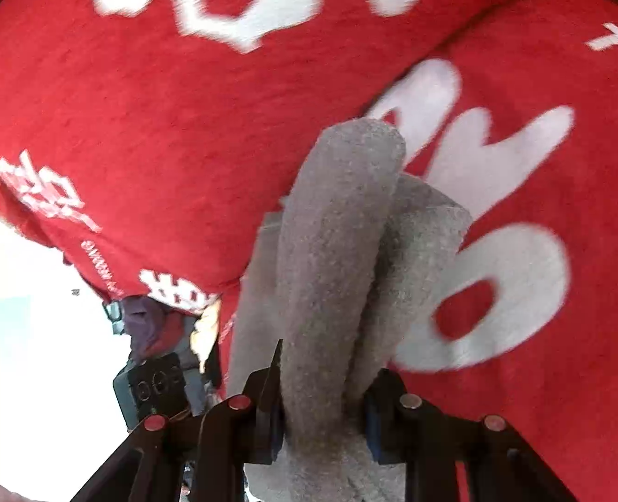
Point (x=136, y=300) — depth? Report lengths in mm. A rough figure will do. The depth is 905 mm.
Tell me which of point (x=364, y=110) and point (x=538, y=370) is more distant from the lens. I'd go with point (x=364, y=110).
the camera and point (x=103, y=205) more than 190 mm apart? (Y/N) Y
